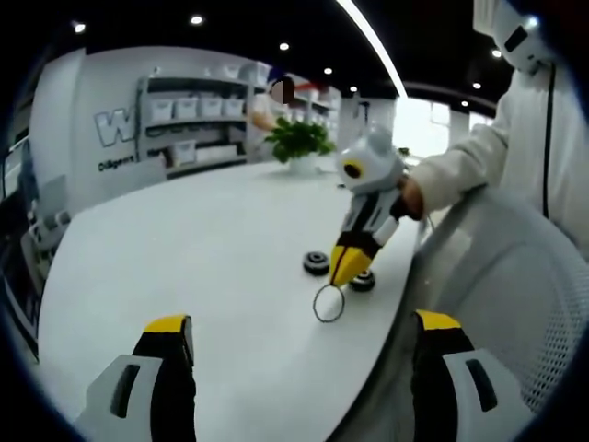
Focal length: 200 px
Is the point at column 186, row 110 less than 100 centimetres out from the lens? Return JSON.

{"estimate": false}

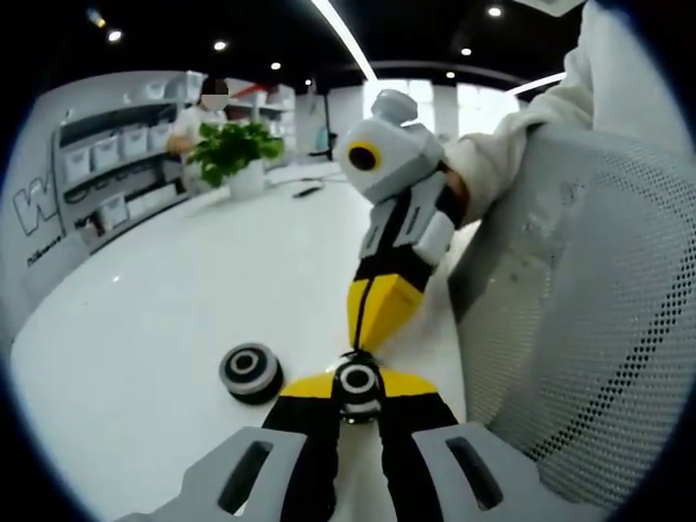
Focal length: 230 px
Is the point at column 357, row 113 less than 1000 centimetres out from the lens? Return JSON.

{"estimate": true}

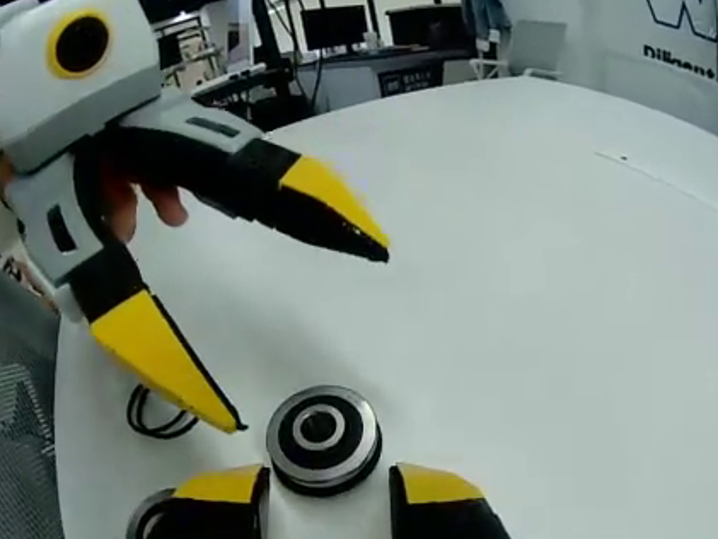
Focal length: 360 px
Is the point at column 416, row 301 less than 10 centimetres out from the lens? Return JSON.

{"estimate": false}

